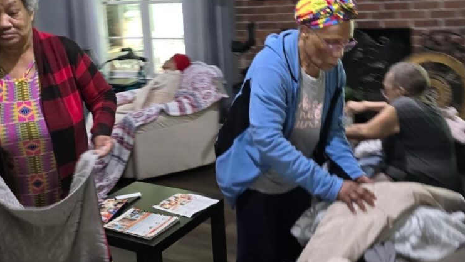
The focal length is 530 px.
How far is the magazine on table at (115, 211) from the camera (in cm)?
235.9
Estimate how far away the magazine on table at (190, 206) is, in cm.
236.1
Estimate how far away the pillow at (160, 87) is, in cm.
408.2
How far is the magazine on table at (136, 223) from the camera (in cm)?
215.8
